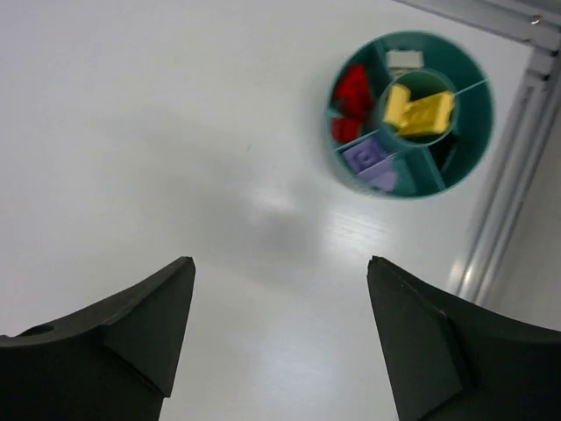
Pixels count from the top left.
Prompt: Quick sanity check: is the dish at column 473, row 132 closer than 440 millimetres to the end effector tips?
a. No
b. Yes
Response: b

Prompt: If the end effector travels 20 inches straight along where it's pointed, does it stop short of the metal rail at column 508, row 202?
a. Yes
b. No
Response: b

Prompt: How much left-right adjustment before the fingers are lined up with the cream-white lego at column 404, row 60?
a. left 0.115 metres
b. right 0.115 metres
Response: b

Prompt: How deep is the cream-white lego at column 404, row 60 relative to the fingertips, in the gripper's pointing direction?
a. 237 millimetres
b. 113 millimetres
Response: a

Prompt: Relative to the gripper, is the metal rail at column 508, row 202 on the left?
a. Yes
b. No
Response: b

